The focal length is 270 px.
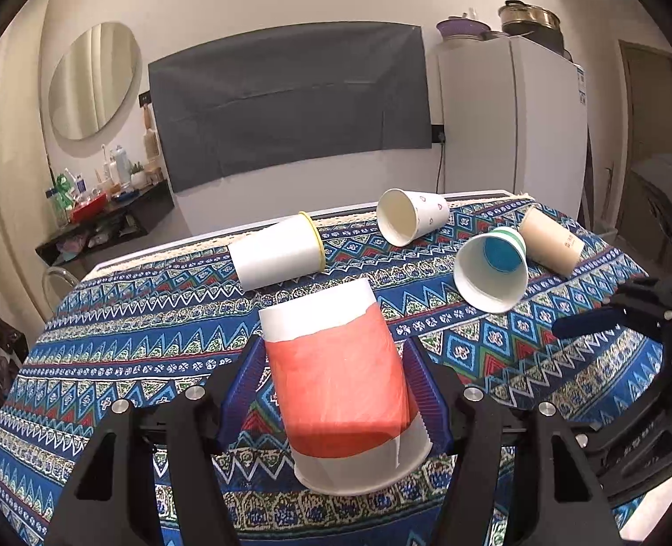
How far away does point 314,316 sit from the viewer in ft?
0.335

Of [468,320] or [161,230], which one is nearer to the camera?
[468,320]

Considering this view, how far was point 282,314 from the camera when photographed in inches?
4.11

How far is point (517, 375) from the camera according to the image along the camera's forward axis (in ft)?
0.545

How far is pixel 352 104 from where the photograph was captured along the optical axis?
93.7 cm

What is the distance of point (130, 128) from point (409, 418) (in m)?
1.297

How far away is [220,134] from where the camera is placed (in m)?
0.891

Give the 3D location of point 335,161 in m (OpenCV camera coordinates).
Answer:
(-0.003, -0.460, 1.053)

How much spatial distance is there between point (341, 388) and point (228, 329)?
0.614ft

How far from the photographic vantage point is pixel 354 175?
110.4 centimetres

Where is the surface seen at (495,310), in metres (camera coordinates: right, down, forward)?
(0.151, 0.036, 0.225)

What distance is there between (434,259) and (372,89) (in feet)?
3.097

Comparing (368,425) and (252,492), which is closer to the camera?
(368,425)

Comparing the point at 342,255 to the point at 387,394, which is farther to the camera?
the point at 342,255

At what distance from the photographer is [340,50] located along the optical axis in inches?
31.69

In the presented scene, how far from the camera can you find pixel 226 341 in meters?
0.234

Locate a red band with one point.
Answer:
(338, 381)

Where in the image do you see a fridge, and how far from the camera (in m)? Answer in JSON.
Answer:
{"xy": [510, 116], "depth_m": 0.654}

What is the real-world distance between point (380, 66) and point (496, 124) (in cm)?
52.0
